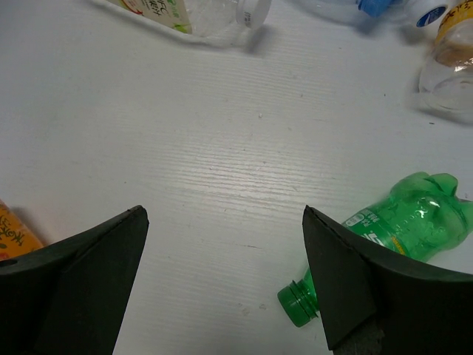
Question: If I crop the image to keep only what lies left of the gripper, will the blue label at (432,15) still be in the crop?
A. no
B. yes
Answer: A

Question: Sweeping a vertical line from the image's left edge toward its right, would it reach the orange bottle at (18,242) before the blue label at (432,15)?
A. no
B. yes
Answer: B

Question: Suppose a hand passes sideways just in front of the lens, blocking the orange bottle at (18,242) earlier than the green bottle at (421,221). From which side, left or right, did it enter?
A. left
B. right
Answer: A

